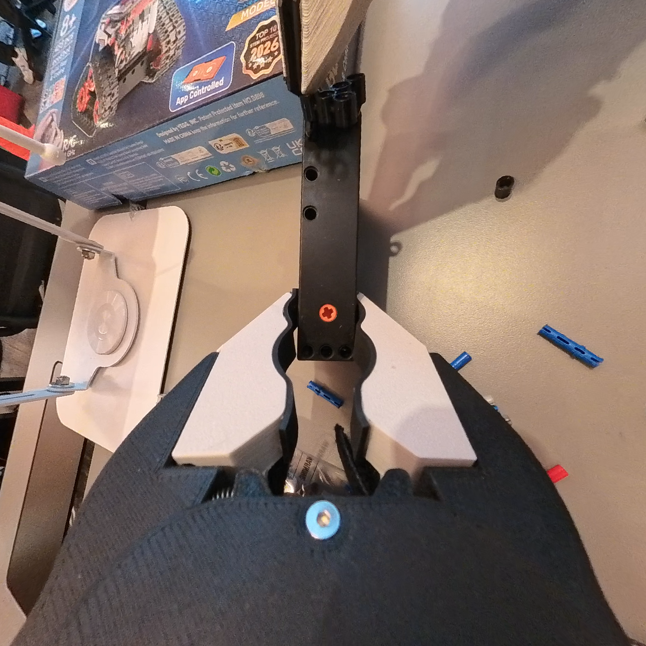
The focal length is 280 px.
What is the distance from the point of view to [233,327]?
211 millimetres

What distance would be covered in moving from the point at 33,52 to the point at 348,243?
4274 millimetres

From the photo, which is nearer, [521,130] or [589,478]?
[589,478]

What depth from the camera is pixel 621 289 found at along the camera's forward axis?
0.12 meters

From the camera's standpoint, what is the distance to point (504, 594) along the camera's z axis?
4.0cm

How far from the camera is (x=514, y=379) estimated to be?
130 mm

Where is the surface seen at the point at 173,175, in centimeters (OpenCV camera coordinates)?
(-12.3, -12.1, 23.3)

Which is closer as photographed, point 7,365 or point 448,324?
point 448,324

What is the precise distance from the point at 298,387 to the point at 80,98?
0.30m

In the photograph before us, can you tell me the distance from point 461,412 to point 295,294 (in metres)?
0.08

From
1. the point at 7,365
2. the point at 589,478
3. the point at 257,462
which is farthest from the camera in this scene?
the point at 7,365

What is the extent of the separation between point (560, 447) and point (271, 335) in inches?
5.22

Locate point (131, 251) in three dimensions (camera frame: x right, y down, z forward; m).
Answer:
(-0.188, -0.069, 0.277)

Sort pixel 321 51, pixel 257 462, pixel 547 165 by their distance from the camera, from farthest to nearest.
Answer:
pixel 547 165 → pixel 321 51 → pixel 257 462

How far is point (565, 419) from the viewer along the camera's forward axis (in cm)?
12.0

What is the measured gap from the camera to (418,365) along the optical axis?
0.289ft

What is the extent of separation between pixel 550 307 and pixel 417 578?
133mm

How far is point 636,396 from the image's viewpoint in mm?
111

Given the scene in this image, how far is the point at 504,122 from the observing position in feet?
0.48

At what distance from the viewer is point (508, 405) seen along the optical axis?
130 millimetres

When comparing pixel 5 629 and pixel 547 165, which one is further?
pixel 5 629

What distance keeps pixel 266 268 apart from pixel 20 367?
283.5cm

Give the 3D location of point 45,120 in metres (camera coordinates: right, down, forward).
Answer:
(-0.263, -0.191, 0.269)
